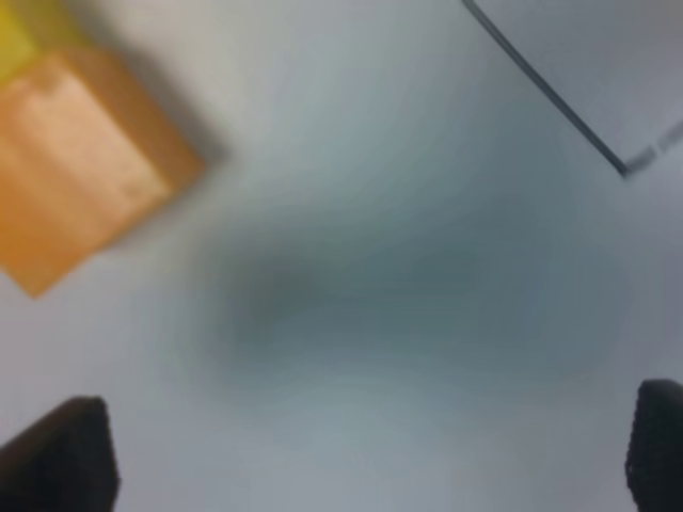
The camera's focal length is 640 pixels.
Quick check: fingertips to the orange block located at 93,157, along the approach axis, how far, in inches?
About 1.6 in
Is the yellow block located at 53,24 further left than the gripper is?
Yes
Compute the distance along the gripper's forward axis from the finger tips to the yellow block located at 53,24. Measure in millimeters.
About 66 mm
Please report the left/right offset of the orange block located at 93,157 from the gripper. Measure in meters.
0.058 m left
